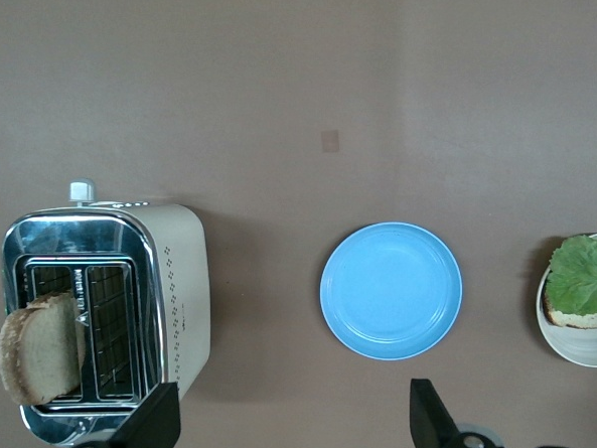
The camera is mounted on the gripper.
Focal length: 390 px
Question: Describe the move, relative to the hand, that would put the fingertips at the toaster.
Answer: left 17.6 centimeters / up 2.6 centimeters / forward 21.3 centimeters

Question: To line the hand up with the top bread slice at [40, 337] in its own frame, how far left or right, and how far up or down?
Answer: left 25.4 centimeters / down 4.5 centimeters

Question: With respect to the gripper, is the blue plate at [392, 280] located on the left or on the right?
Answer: right

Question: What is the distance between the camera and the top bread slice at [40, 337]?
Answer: 36.2 centimeters

